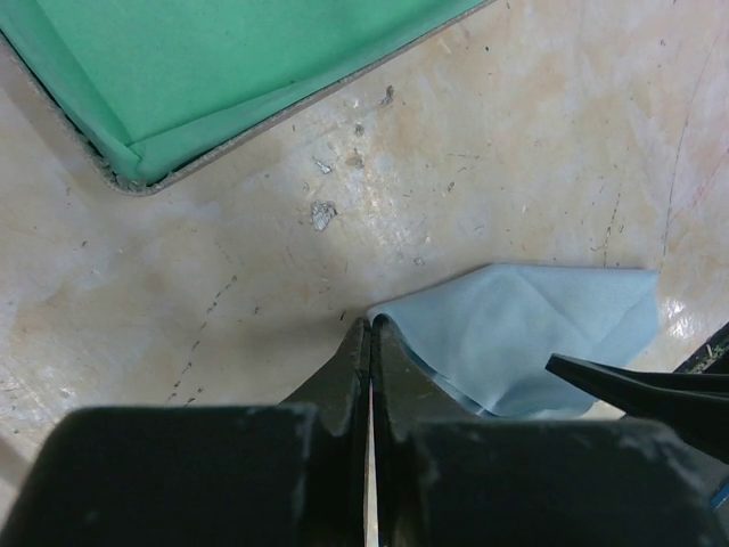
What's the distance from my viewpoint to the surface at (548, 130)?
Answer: The surface at (548, 130) sits about 16.9 centimetres away.
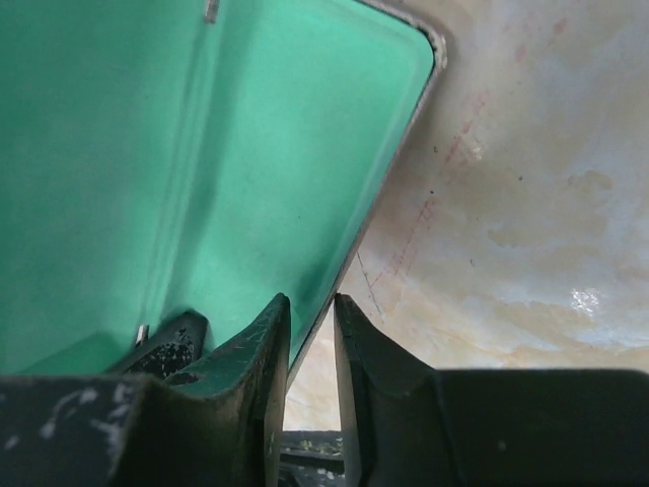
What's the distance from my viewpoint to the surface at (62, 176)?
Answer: The surface at (62, 176) sits about 13.2 centimetres away.
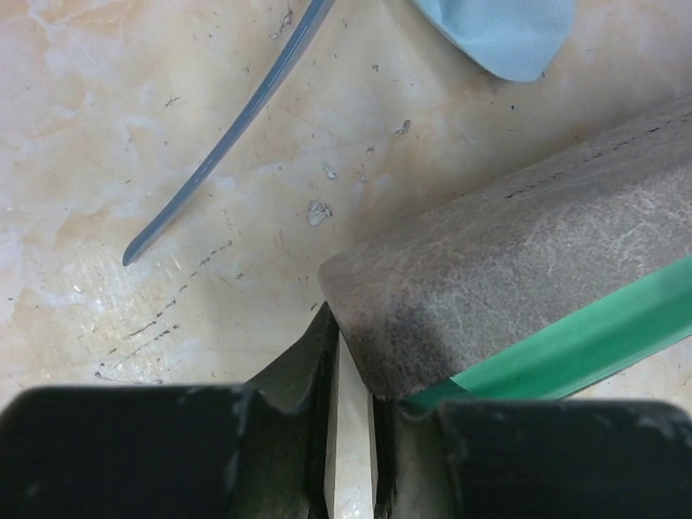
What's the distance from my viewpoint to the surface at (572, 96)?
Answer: The surface at (572, 96) sits about 15.7 centimetres away.
